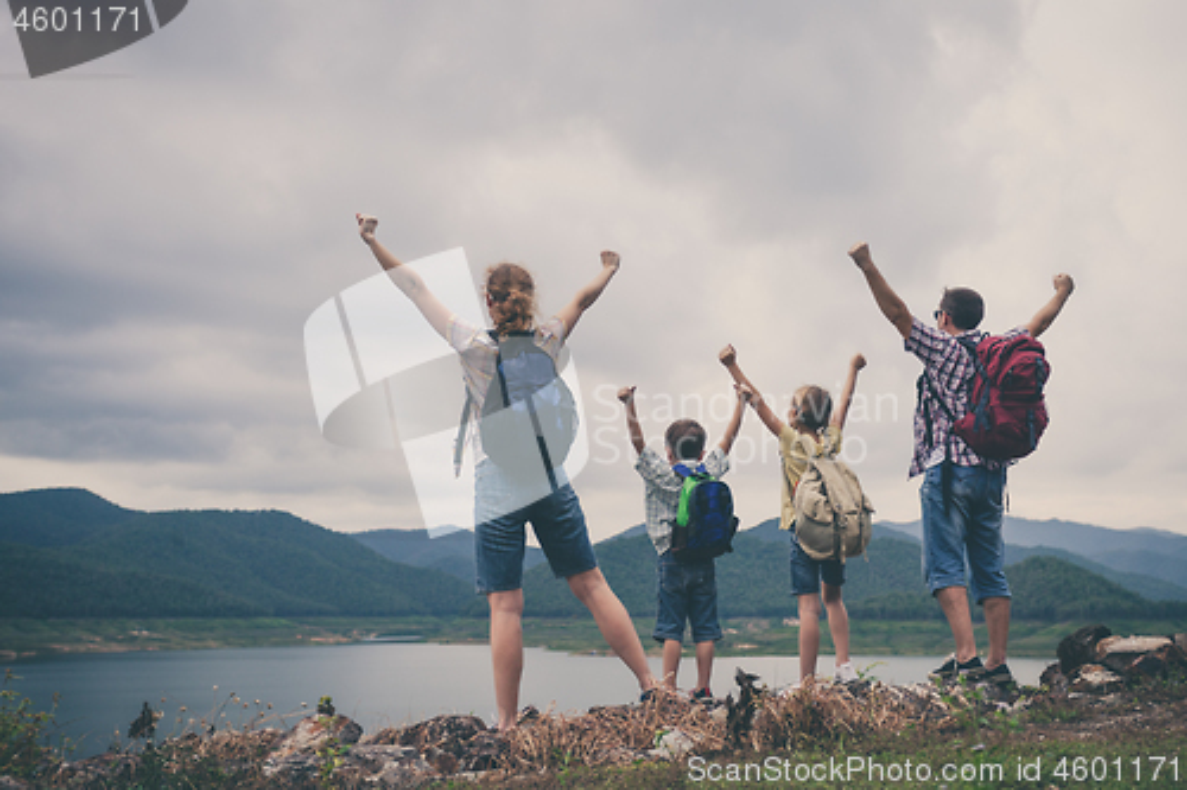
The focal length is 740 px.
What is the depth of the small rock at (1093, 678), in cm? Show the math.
Edge pixels: (1071, 679), (1123, 679)
Actual span ~ 35.3 cm
Span in the image = 1123 - 1071 = 52 px
Depth = focal length * actual span / span in the image = 740 * 35.3 / 52 = 502.3 cm
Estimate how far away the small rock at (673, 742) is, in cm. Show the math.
Edge pixels: (653, 742), (694, 742)
Actual span ~ 22.7 cm
Span in the image = 694 - 653 = 41 px
Depth = focal length * actual span / span in the image = 740 * 22.7 / 41 = 409.7 cm
